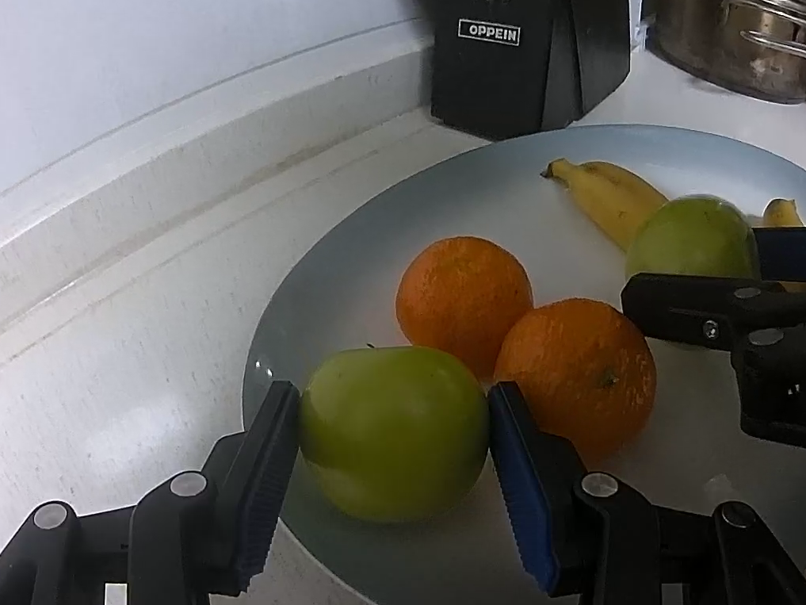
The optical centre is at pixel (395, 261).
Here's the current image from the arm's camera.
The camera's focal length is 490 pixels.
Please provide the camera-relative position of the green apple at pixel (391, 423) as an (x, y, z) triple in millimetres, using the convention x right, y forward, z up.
(0, 97, -31)
